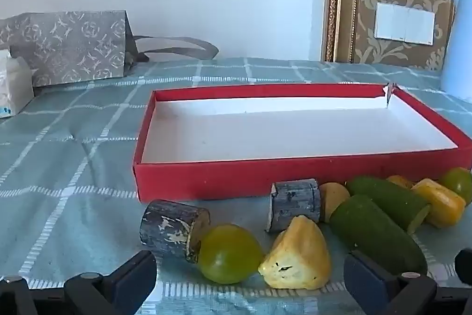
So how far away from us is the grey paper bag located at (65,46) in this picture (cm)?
51.2 centimeters

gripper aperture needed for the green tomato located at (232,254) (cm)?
3.4 centimeters

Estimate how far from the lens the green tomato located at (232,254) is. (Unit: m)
0.186 meters

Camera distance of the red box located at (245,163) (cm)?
25.1 centimeters

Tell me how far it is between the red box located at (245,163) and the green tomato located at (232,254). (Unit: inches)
3.2 inches

